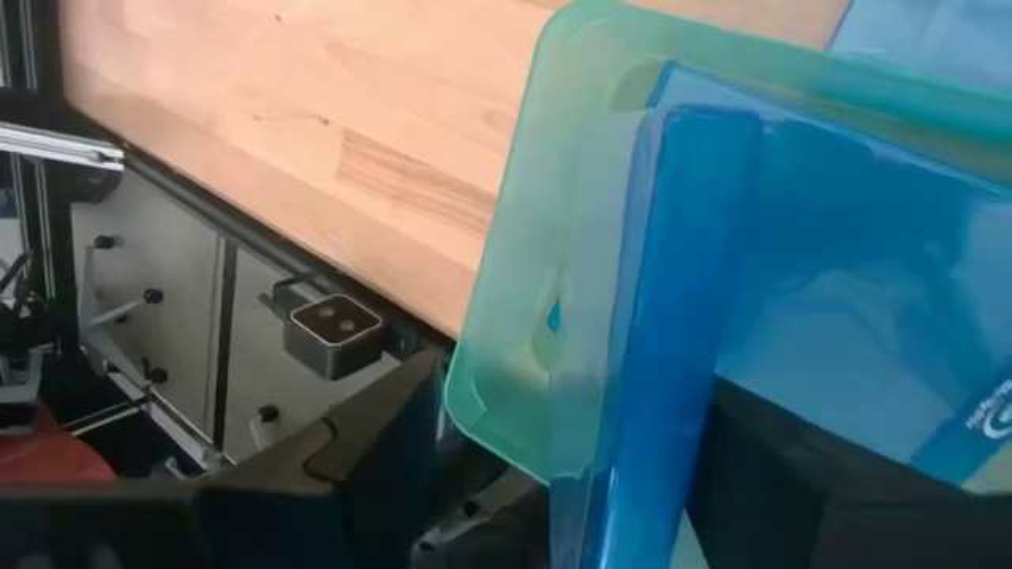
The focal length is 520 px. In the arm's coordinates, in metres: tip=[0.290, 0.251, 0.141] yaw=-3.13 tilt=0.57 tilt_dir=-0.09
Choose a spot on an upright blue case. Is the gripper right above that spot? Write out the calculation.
Upright blue case: pixel (664, 237)
Going straight down, the gripper lands at: (705, 240)
Error right in the image ≈ 0.024 m (as if seen from straight overhead; perspective puts the point's pixel left of the landing spot)
Error up in the image ≈ 0.034 m
Image right, in the arm's axes = (cos(yaw), sin(yaw)) = (cos(-3.13), sin(-3.13)) = (-1.000, -0.012)
Image up, in the arm's axes = (-sin(yaw), cos(yaw)) = (0.012, -1.000)
Move = error right * image right + error up * image up = 0.024 * (-1.000, -0.012) + 0.034 * (0.012, -1.000) = (-0.024, -0.034) m
Goal = tip + move = (0.290, 0.251) + (-0.024, -0.034) = (0.266, 0.217) m
Distance to move = sqrt((-0.024)^2 + (-0.034)^2) = 0.042 m
Lined up (within 0.02 m)? 0.042 >= 0.02, so no
